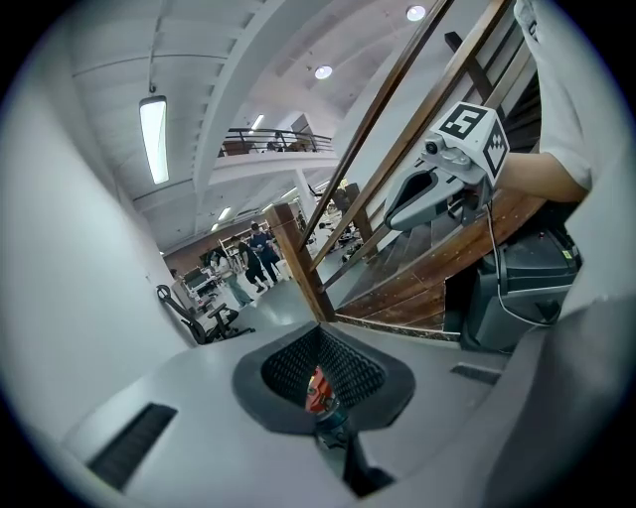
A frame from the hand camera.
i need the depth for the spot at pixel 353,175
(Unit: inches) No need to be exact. 82
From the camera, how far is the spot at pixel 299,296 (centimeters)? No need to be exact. 237
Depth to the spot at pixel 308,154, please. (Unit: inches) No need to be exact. 161
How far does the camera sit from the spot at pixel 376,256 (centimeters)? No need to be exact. 219
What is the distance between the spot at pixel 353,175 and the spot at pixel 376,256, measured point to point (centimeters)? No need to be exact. 128
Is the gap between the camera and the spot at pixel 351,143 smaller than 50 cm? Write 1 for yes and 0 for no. 0
